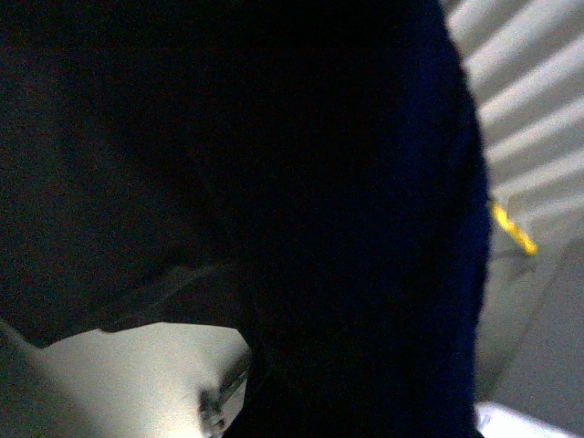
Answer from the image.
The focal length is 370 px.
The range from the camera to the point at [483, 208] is 6.8 cm.
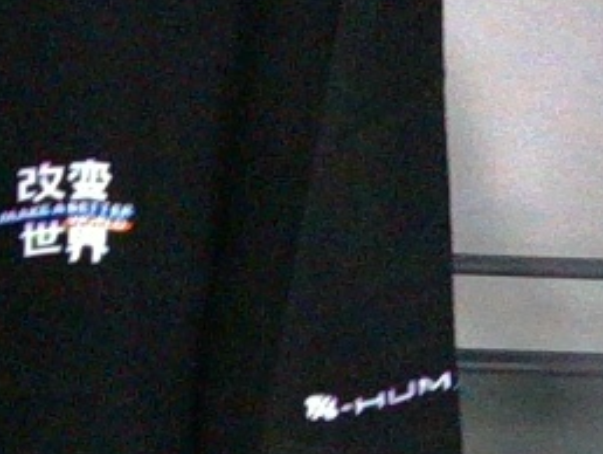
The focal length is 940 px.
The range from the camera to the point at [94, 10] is 32.3 cm.
